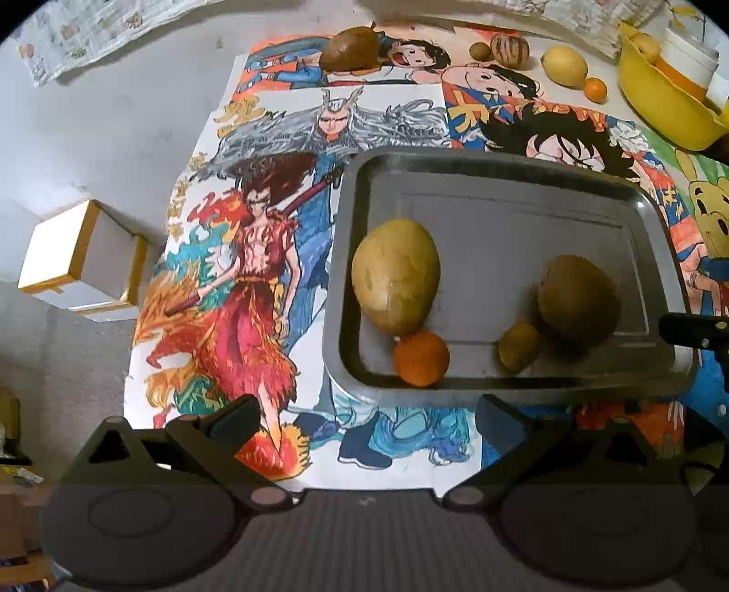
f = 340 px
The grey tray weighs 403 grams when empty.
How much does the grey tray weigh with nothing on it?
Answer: The empty grey tray weighs 403 grams.
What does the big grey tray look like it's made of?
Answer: Metal
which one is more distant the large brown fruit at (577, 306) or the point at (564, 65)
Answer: The point at (564, 65).
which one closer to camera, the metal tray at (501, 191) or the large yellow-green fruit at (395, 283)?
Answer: The large yellow-green fruit.
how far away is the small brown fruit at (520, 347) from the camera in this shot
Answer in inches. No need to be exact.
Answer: 8 inches.
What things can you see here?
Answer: There is a grey tray with round fruits on it, more fruits behind it, a yellow container, a white box and a colourful cartoon-covered surface.
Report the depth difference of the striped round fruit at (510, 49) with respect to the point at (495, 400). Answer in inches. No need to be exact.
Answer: 6 inches.
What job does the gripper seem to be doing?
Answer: Handling or sorting fruit
